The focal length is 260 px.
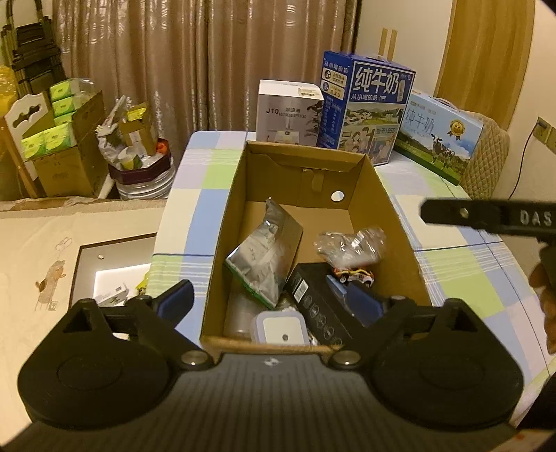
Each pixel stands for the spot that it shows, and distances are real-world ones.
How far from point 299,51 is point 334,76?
1.021 m

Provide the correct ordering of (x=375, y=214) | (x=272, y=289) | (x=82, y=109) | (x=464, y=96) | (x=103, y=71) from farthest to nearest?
1. (x=103, y=71)
2. (x=82, y=109)
3. (x=464, y=96)
4. (x=375, y=214)
5. (x=272, y=289)

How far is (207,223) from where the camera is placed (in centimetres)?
44.7

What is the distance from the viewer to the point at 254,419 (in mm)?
40

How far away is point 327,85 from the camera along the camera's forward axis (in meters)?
0.490

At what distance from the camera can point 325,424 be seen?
1.51 inches

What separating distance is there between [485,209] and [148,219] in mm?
877

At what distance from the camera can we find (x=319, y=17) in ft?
3.608

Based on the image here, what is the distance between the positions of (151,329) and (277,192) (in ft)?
1.384

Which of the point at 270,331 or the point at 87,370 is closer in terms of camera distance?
the point at 87,370

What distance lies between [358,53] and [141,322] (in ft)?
5.113

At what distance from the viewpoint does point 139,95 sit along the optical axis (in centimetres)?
134.3

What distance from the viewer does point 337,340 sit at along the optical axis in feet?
0.808

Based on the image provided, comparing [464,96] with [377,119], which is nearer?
[377,119]

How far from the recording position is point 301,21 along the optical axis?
1.109 metres

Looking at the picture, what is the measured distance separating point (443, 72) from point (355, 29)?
0.804 meters

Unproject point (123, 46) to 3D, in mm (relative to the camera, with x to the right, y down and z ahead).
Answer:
(-859, -1009, 1074)

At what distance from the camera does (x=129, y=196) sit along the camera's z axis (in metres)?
1.007

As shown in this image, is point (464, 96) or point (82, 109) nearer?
point (464, 96)

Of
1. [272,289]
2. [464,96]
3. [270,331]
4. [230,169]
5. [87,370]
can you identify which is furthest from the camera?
[464,96]

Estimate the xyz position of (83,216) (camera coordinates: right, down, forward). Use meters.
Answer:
(-0.710, -0.014, 0.797)

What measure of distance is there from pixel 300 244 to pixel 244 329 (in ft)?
0.587

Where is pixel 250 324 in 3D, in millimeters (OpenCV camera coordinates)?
(-25, 126, 295)
